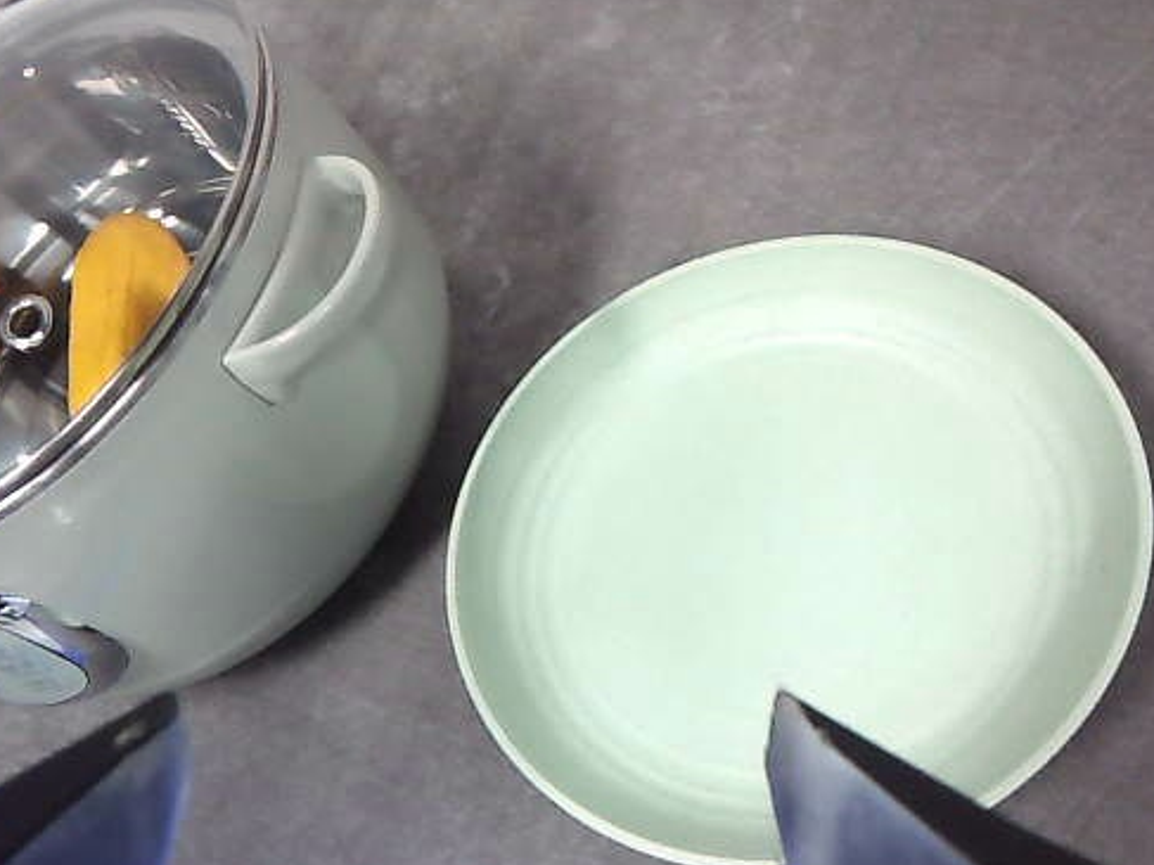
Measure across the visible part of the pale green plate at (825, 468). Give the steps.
Actual span ≈ 19.6 cm
Edge pixels: (457, 653), (1137, 439)
Span in pixels = sqrt((1137 - 457)^2 + (653 - 439)^2) = 713 px
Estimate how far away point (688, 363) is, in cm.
36.5
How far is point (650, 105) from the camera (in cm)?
43.8
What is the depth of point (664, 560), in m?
0.342
